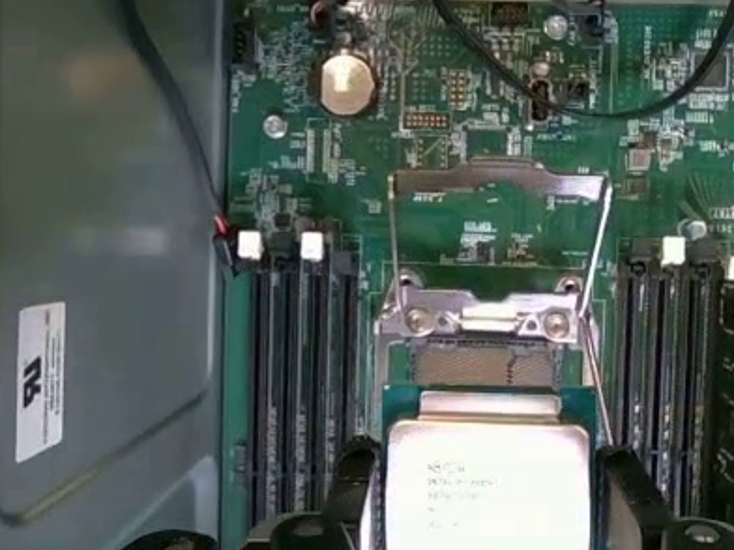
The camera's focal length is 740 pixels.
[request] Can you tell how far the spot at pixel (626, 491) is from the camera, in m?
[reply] 0.121 m
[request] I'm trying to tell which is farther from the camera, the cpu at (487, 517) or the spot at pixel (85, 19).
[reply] The spot at pixel (85, 19)
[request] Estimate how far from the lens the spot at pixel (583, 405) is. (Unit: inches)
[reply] 5.7 in
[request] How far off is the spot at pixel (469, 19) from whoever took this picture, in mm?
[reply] 244 mm
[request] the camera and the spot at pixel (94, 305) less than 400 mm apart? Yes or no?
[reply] Yes
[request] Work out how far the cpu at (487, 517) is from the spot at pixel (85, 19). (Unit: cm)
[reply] 13.3 cm
